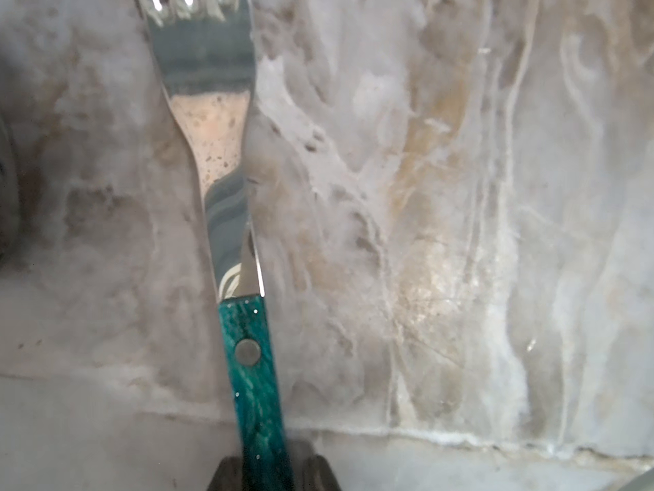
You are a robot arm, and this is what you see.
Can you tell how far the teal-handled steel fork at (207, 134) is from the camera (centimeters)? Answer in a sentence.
Measured from the camera, the teal-handled steel fork at (207, 134) is 8.2 cm away.

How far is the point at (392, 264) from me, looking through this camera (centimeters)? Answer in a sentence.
From where the picture was taken, the point at (392, 264) is about 9.3 cm away.

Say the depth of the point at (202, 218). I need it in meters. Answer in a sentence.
From the lens, the point at (202, 218) is about 0.085 m away.

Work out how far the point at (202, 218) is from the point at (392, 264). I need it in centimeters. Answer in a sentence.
The direct distance between the point at (202, 218) and the point at (392, 264) works out to 5.0 cm.

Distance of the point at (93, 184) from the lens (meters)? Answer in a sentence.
From where the picture was taken, the point at (93, 184) is about 0.081 m away.

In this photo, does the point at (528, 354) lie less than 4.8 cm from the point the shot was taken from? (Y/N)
N

